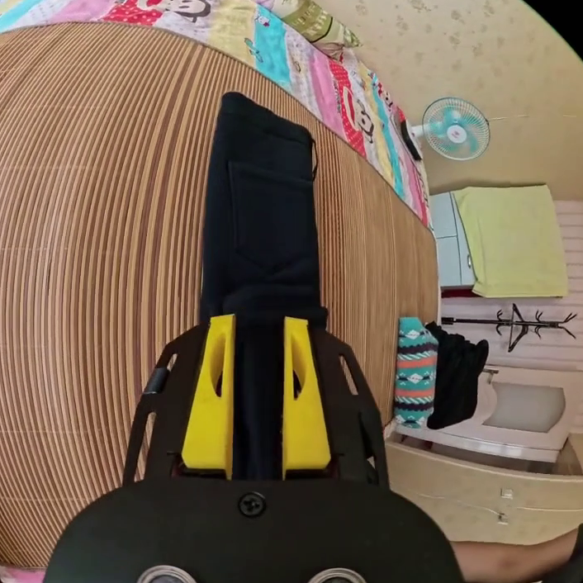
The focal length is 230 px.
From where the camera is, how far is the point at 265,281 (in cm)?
27.6

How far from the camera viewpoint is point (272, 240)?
0.285 metres

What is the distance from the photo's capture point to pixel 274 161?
29.3 centimetres

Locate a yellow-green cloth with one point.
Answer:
[511,242]

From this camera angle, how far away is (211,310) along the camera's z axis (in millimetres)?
237

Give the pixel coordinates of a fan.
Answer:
[456, 130]

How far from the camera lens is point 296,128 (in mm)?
322

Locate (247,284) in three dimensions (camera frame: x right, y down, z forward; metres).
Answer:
(-0.050, -0.008, 0.261)

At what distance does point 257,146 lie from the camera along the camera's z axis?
277mm

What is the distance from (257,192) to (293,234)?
72 millimetres

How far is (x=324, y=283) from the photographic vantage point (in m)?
0.446

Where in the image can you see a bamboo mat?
(45, 250)

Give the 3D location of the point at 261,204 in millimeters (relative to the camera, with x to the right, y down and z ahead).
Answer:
(-35, -108, 277)

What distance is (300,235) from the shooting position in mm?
317

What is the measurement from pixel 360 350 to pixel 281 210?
385mm

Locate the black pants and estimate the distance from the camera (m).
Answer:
(264, 216), 0.280 m
